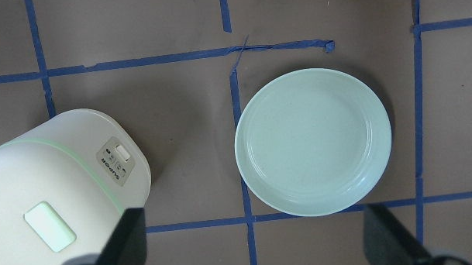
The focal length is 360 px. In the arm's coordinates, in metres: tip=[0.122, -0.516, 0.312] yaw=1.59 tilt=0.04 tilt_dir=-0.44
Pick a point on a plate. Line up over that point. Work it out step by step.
Plate: at (312, 142)
Where the gripper would land: (240, 97)
Offset right in the image ≈ 0.093 m
Offset up in the image ≈ -0.060 m
Image right, in the arm's axes = (cos(yaw), sin(yaw)) = (cos(1.59), sin(1.59)) = (-0.019, 1.000)
Image up, in the arm's axes = (-sin(yaw), cos(yaw)) = (-1.000, -0.019)
Move = offset right × image right + offset up × image up = 0.093 × (-0.019, 1.000) + (-0.060) × (-1.000, -0.019) = (0.058, 0.094) m
Goal = tip + move = (0.122, -0.516) + (0.058, 0.094) = (0.180, -0.422) m
Distance to move = √(0.058² + 0.094²) = 0.110 m
Already lined up (within 0.02 m)? 0.110 ≥ 0.02, so no
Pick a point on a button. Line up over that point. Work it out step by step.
Button: at (119, 147)
Where the gripper would land: (240, 97)
Offset right in the image ≈ -0.138 m
Offset up in the image ≈ -0.044 m
Image right, in the arm's axes = (cos(yaw), sin(yaw)) = (cos(1.59), sin(1.59)) = (-0.019, 1.000)
Image up, in the arm's axes = (-sin(yaw), cos(yaw)) = (-1.000, -0.019)
Move = offset right × image right + offset up × image up = -0.138 × (-0.019, 1.000) + (-0.044) × (-1.000, -0.019) = (0.047, -0.137) m
Goal = tip + move = (0.122, -0.516) + (0.047, -0.137) = (0.169, -0.653) m
Distance to move = √(0.047² + (-0.137)²) = 0.145 m
Already lined up (within 0.02 m)? 0.145 ≥ 0.02, so no
